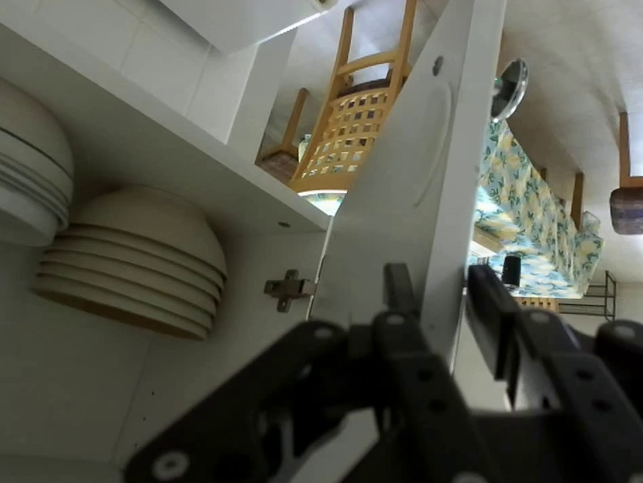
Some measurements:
Query: So how far is pixel (93, 133) from the metal hinge located at (290, 289)? In cm, please.
Result: approx. 24cm
Query: what is distance of pixel (167, 182) to the camera
In cm, please.
Result: approx. 53cm
Query: How far is the metal hinge located at (290, 289) from where the picture was taken? In cm, please.
Result: approx. 54cm
